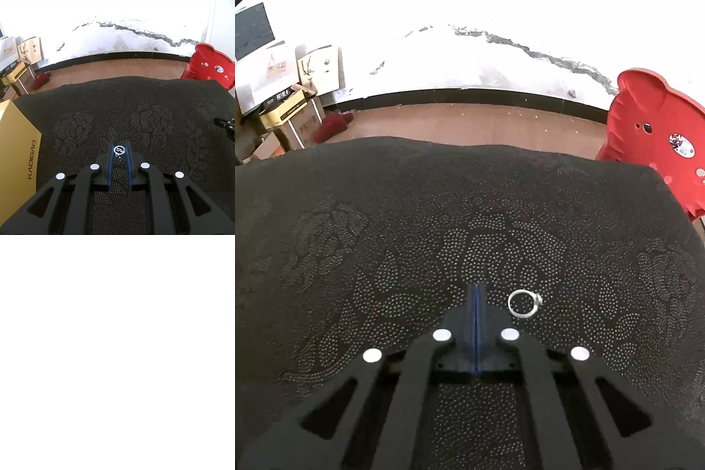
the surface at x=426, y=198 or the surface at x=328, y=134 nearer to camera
The surface at x=426, y=198 is in front.
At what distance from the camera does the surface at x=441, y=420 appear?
The depth is 98 mm.
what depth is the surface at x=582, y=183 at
198 mm from the camera.
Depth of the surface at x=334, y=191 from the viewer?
Roughly 202 mm from the viewpoint.
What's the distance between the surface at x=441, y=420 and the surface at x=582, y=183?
My estimate is 231 mm.
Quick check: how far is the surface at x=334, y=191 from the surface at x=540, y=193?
I'd say 209 mm.
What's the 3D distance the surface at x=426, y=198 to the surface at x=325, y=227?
Best guess: 101 mm.
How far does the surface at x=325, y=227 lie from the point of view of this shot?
Somewhere near 176 mm.
